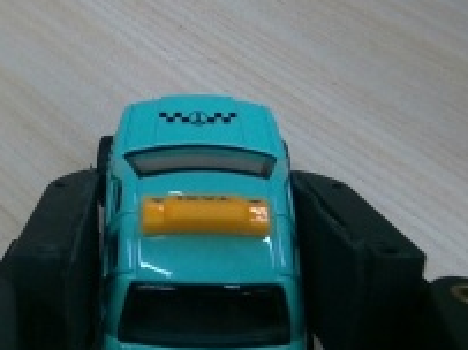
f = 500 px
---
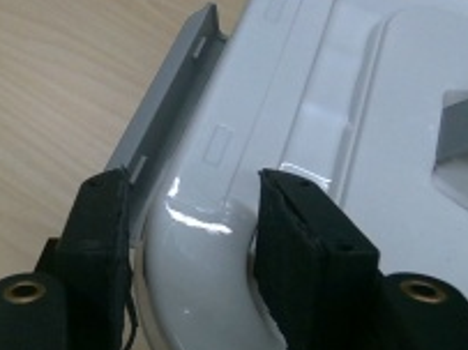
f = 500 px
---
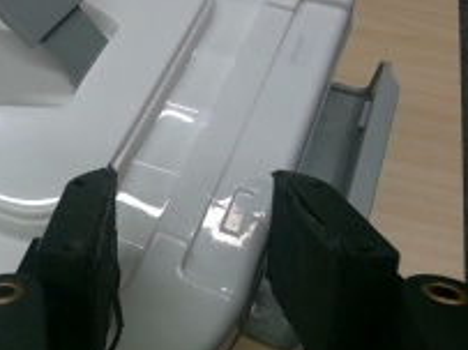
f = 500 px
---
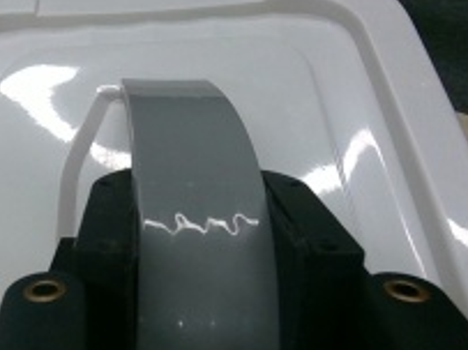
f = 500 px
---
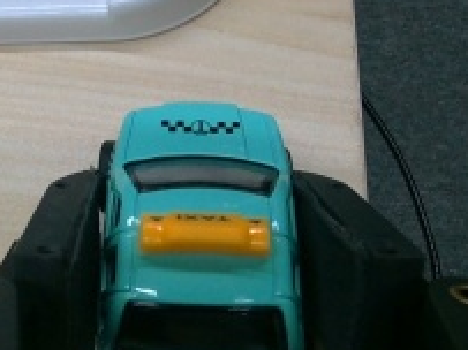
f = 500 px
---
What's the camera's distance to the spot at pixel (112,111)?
12.6 centimeters.

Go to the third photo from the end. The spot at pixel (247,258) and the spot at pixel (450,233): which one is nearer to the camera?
The spot at pixel (247,258).

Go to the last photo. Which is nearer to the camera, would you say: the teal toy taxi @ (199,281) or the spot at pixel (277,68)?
The teal toy taxi @ (199,281).

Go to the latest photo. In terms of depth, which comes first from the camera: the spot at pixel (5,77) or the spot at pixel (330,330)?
The spot at pixel (330,330).

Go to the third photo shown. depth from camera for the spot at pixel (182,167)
12.4 centimeters.

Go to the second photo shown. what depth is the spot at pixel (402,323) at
6.6 centimeters.

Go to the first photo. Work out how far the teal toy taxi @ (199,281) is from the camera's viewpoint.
7.6 centimeters.

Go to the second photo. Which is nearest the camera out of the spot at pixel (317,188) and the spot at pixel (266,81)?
The spot at pixel (317,188).

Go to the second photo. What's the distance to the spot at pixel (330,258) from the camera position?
7.3 centimeters.

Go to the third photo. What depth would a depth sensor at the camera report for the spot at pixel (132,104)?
14.7 centimeters.

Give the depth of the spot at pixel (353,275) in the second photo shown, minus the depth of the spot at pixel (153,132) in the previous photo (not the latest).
-3.2 centimeters.

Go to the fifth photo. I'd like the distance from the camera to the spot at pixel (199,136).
8.9 centimeters.

